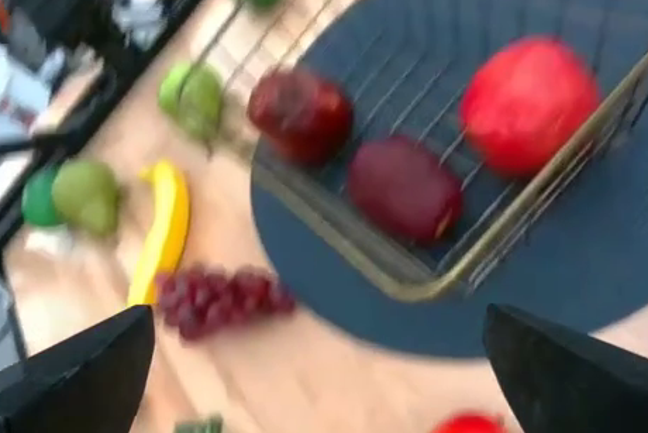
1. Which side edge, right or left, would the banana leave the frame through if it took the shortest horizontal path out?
left
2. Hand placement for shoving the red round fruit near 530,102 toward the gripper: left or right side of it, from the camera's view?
right
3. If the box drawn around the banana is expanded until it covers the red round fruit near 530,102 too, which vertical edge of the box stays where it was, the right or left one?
left
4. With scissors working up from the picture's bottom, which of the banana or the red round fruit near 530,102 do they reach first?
the banana
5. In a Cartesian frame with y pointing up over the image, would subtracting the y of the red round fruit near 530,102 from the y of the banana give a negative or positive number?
negative
